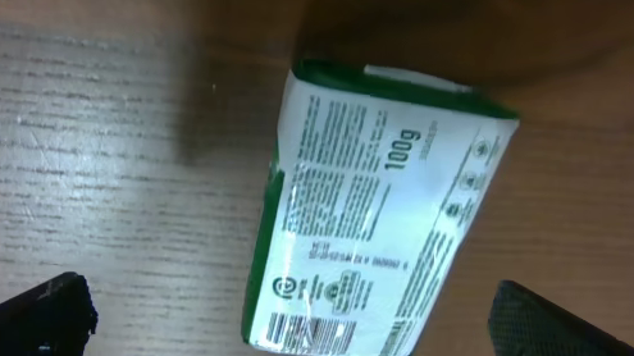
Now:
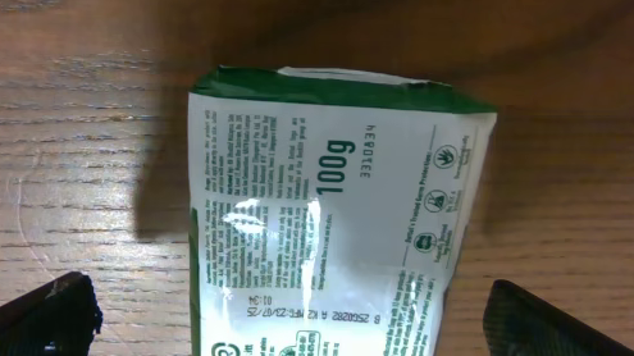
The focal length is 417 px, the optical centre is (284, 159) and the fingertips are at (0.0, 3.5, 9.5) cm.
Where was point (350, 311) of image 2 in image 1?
[386, 258]
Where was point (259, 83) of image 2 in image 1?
[354, 79]
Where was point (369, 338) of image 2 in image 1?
[396, 279]
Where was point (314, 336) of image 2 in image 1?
[355, 275]
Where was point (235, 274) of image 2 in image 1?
[306, 224]
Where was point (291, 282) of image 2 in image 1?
[347, 233]
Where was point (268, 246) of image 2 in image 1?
[336, 205]
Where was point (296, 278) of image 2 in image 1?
[352, 230]
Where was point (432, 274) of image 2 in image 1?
[453, 234]
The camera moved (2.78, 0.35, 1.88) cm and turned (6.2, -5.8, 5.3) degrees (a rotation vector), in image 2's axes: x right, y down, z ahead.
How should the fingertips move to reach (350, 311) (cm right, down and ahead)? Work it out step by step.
Same point in image 1: (386, 258)
Lens distortion: small
Corrected for the turn = (386, 258) rotated by (-6.2, 5.8, -5.3) degrees = (448, 299)
Shift in x = 448 - 350 = 98 px
Pixels from centre = 448 - 284 = 164 px
Depth = (focal length * move right - pixels from centre * move ahead) / shift = (417 * 2.78 - 164 * 1.88) / 98 = (1159.26 - 308.32) / 98 = 850.94 / 98 = 8.7 cm
Right of the camera = (x - centre x) * depth / focal length = (350 - 284) * 8.7 / 417 = 1.4 cm
Down from the camera = (y - centre y) * depth / focal length = (311 - 159) * 8.7 / 417 = 3.2 cm
From the fingertips = (right, down, depth) - fingertips = (1.4, 3.2, 8.7) - (0.0, 3.5, 9.5) = (1.4, -0.3, -0.8) cm
If I closed now, would that point be between the fingertips? yes
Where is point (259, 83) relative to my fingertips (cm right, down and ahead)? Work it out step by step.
Same point in image 1: (354, 79)
Lens distortion: small
Corrected for the turn = (354, 79) rotated by (-6.2, 5.8, -5.3) degrees = (391, 116)
Shift in x = 391 - 259 = 132 px
Pixels from centre = 391 - 284 = 107 px
Depth = (focal length * move right - pixels from centre * move ahead) / shift = (417 * 2.78 - 107 * 1.88) / 132 = (1159.26 - 201.16) / 132 = 958.1 / 132 = 7.3 cm
Right of the camera = (x - centre x) * depth / focal length = (259 - 284) * 7.3 / 417 = -0.4 cm
Down from the camera = (y - centre y) * depth / focal length = (83 - 159) * 7.3 / 417 = -1.3 cm
From the fingertips = (right, down, depth) - fingertips = (-0.4, -1.3, 7.3) - (0.0, 3.5, 9.5) = (-0.4, -4.8, -2.2) cm
If I closed now, would that point be between the fingertips? no
